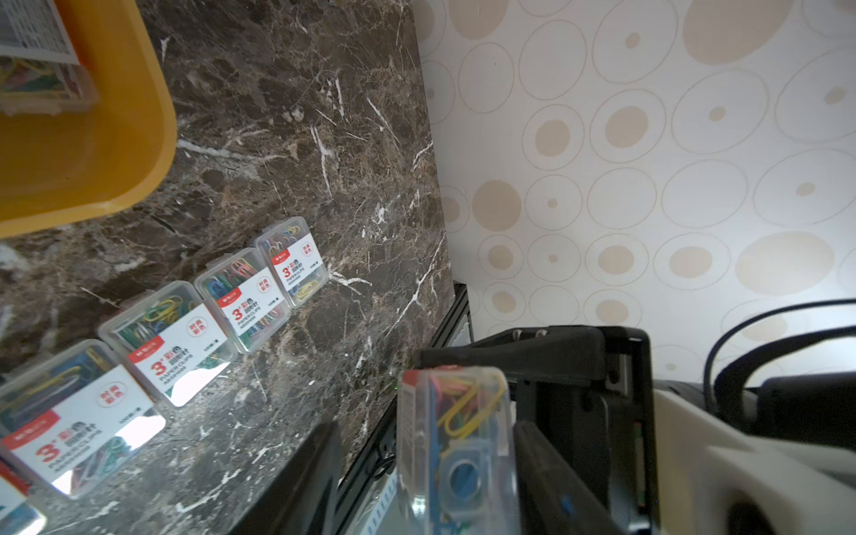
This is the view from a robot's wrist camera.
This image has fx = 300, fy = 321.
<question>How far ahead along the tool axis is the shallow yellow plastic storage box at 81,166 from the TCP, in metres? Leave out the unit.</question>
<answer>0.114</answer>
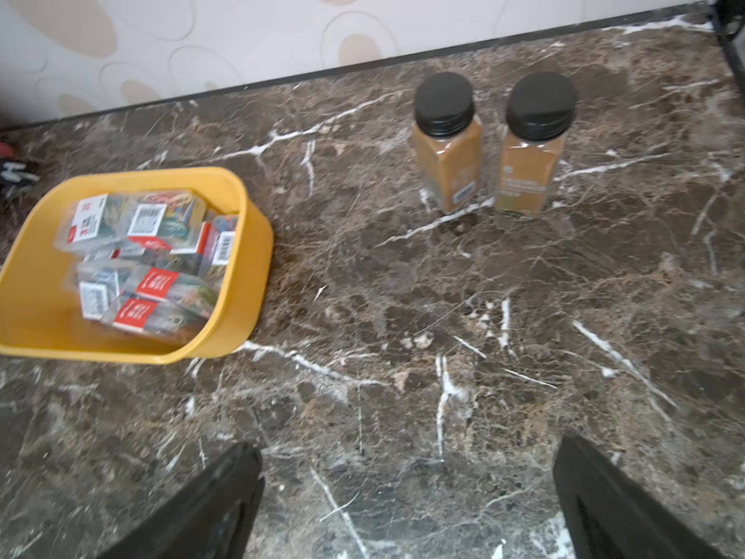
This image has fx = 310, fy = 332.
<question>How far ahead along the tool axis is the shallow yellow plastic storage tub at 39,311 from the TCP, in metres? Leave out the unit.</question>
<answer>0.197</answer>
